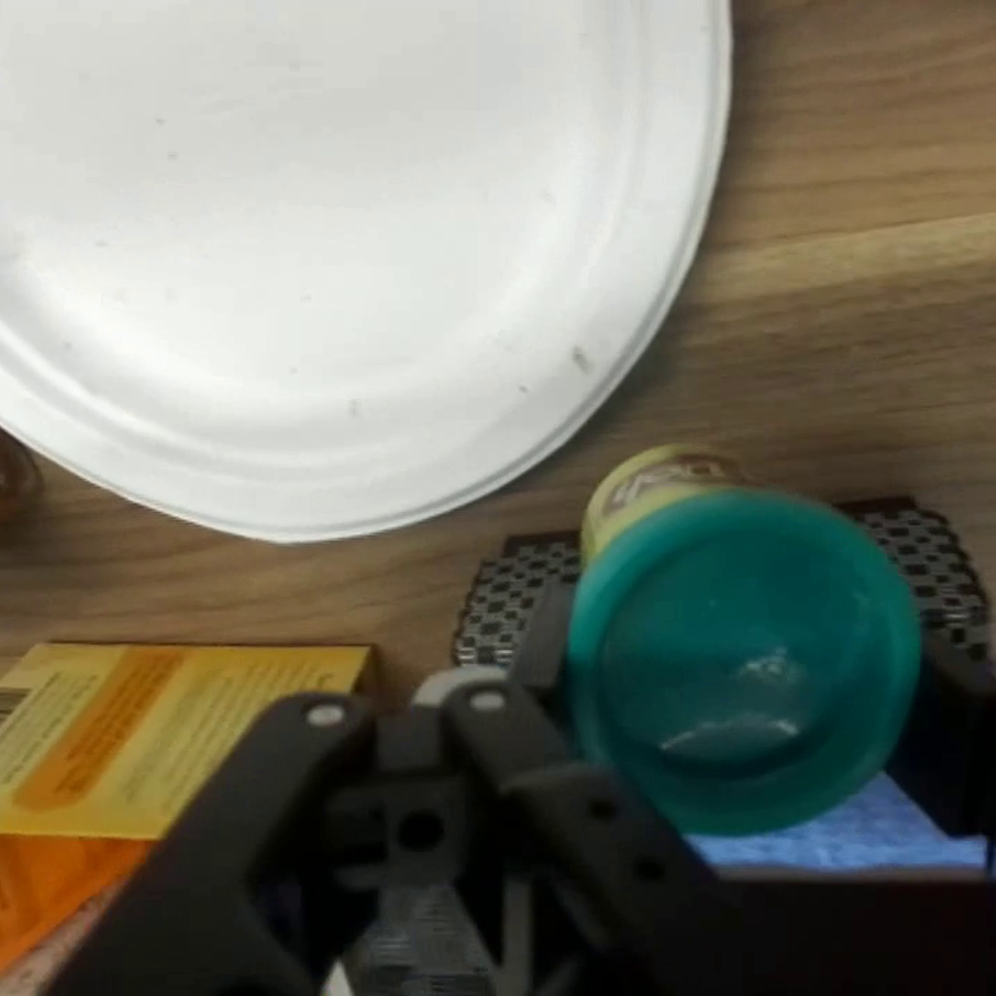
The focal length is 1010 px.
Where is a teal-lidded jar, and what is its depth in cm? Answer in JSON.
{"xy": [746, 624], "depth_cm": 15.0}
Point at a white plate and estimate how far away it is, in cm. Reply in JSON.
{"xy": [273, 237], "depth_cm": 25.1}
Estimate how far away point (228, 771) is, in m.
0.108
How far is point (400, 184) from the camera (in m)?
0.242
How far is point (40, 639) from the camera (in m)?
0.322
